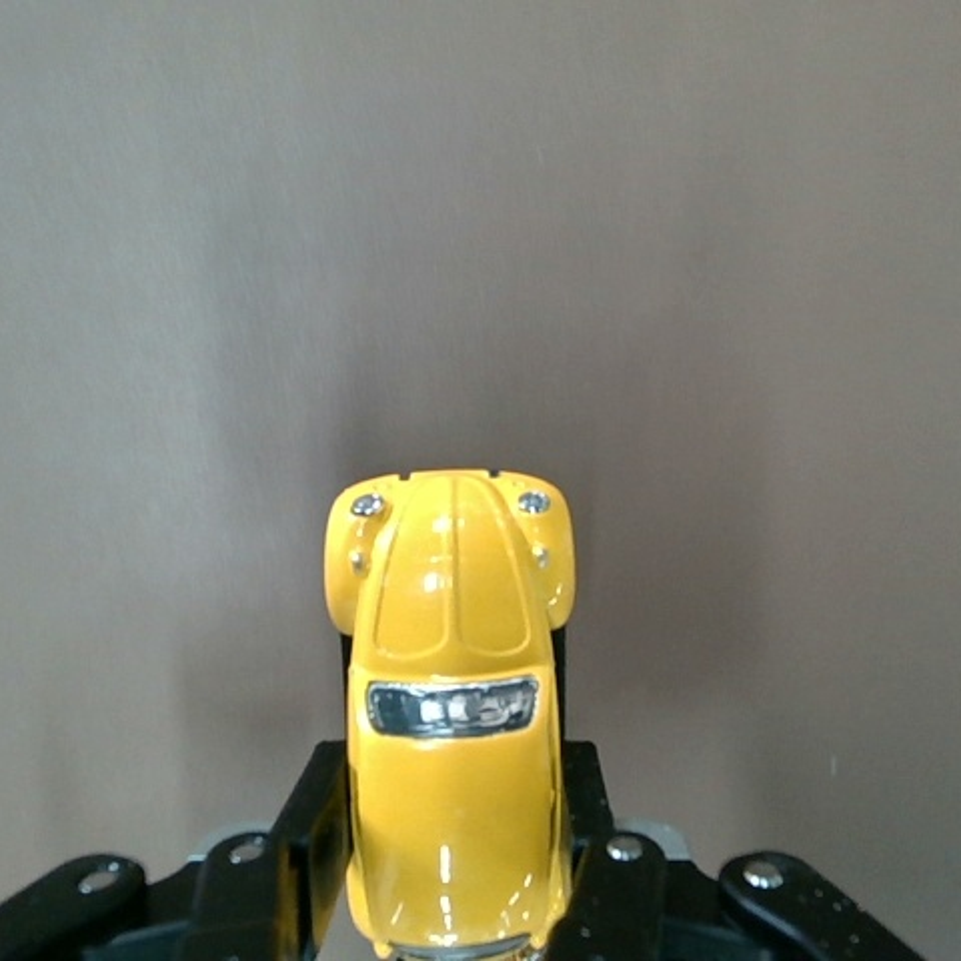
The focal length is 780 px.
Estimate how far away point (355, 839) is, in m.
0.137
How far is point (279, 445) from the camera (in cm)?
17.6
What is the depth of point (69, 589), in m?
0.171
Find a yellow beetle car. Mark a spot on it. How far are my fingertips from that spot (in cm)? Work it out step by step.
Where the fingertips would meet: at (454, 782), depth ≈ 16.4 cm
Yellow beetle car: at (449, 569), depth ≈ 13.4 cm
Ahead = object depth - fingertip depth = 13.4 - 16.4 = -3.0 cm
Right of the fingertips ≈ 0.1 cm
Down from the fingertips ≈ -4.8 cm
Distance = √(ahead² + right² + down²) = √((-3.0)² + 0.1² + (-4.8)²) = 5.7 cm
